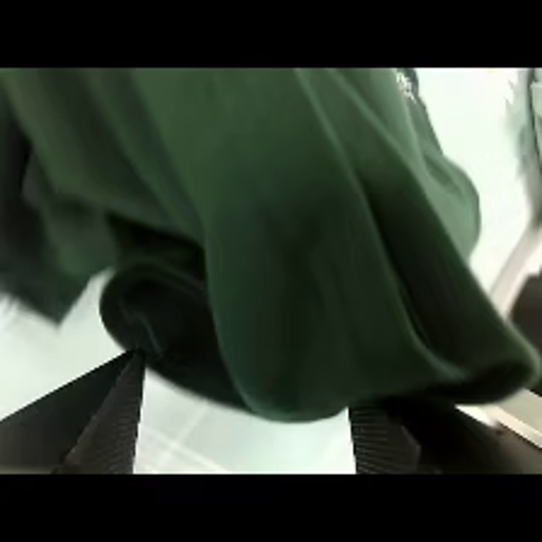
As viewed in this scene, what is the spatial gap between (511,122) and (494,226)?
0.326 ft

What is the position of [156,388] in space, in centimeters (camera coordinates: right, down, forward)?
(-4.6, 5.2, 27.9)

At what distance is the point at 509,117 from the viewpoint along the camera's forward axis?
528 mm

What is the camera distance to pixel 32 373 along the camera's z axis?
23.7cm

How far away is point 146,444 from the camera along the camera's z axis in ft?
0.91

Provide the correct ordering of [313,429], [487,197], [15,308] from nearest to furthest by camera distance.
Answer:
[15,308]
[313,429]
[487,197]

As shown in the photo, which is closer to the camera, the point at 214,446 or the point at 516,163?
the point at 214,446

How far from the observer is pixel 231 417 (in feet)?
1.03

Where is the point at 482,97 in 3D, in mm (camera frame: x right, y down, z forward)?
(194, -154, 489)

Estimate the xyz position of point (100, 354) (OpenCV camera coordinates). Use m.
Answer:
(-0.067, 0.033, 0.258)

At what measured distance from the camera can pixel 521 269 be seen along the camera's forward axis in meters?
0.56

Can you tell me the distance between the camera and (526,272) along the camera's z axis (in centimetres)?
55.6

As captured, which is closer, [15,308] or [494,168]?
[15,308]

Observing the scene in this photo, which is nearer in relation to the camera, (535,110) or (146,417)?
(146,417)

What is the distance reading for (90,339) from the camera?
25.4 centimetres

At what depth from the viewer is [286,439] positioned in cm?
34.4

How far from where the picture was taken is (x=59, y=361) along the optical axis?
24.5 centimetres

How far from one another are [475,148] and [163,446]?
36.2 cm

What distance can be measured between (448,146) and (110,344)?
32.3cm

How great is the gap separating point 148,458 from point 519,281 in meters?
0.41

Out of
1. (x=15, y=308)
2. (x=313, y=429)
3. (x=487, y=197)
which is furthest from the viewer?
(x=487, y=197)

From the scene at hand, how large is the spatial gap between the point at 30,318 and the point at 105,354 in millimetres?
39

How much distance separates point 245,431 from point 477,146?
0.32 m
